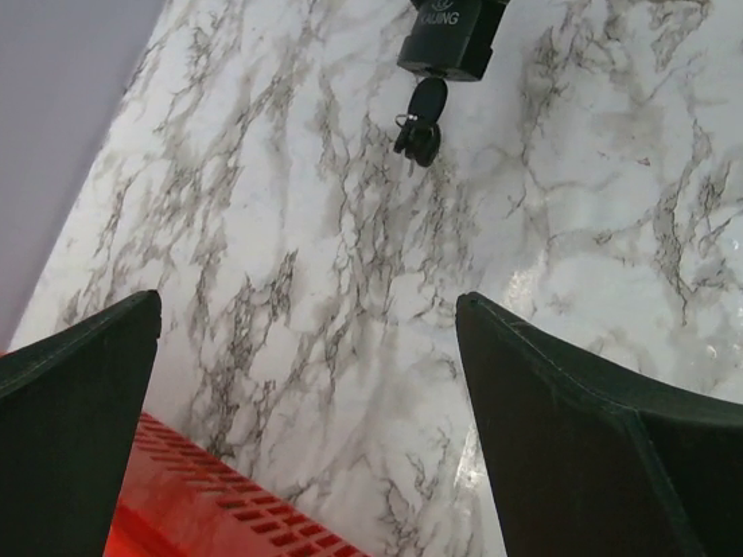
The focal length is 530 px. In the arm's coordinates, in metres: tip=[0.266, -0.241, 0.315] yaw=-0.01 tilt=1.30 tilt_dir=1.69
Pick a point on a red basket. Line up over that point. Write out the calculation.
Red basket: pixel (183, 506)
Where the gripper would land: (483, 402)
Offset right in the image ≈ -0.151 m
Offset up in the image ≈ -0.066 m
Image right, in the arm's axes = (cos(yaw), sin(yaw)) = (cos(-0.01), sin(-0.01)) = (1.000, -0.010)
Image up, in the arm's axes = (-sin(yaw), cos(yaw)) = (0.010, 1.000)
Move = offset right × image right + offset up × image up = -0.151 × (1.000, -0.010) + (-0.066) × (0.010, 1.000) = (-0.152, -0.064) m
New position = tip + move = (0.266, -0.241) + (-0.152, -0.064) = (0.114, -0.305) m
Length of the move = √((-0.152)² + (-0.064)²) = 0.165 m
Lined up to begin with (within 0.02 m)? 0.165 ≥ 0.02, so no
